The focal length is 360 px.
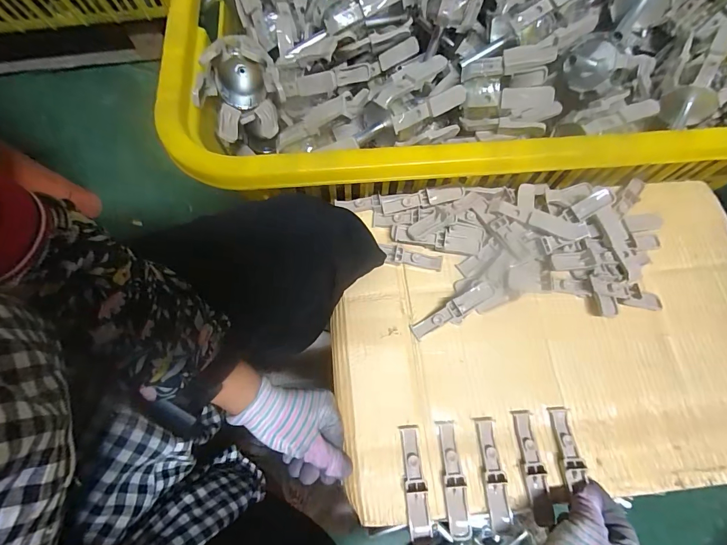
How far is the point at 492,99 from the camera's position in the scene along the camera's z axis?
0.416 metres

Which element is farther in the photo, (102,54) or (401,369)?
(102,54)

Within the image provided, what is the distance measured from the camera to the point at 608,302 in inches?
15.80

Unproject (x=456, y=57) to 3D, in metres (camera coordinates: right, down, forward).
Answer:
(0.125, -0.291, 0.487)

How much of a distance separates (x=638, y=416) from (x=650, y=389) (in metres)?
0.035

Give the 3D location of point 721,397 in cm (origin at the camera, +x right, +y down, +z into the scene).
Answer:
(38.9, 13.6, 39.1)

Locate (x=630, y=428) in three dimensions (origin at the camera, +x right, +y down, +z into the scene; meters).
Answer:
(0.279, 0.163, 0.377)

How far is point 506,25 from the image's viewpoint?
1.454 ft

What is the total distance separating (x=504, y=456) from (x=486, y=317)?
14.3 centimetres

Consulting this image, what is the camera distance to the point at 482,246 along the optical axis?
426 mm

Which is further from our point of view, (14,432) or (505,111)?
(505,111)

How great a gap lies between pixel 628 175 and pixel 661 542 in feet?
1.904

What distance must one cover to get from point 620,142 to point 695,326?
0.240 metres

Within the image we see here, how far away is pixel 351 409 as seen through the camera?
382 mm

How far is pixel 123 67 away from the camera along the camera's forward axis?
858mm

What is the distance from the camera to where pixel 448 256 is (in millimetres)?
432

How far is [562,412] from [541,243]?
186mm

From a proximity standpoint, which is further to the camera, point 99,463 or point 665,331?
point 665,331

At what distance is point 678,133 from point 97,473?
61.4 centimetres

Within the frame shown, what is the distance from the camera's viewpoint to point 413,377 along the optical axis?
0.392m

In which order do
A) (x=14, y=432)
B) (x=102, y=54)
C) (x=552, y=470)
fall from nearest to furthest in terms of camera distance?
1. (x=14, y=432)
2. (x=552, y=470)
3. (x=102, y=54)

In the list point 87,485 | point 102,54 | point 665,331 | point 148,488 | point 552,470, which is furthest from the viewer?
point 102,54

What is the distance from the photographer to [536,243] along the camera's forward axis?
0.423 meters
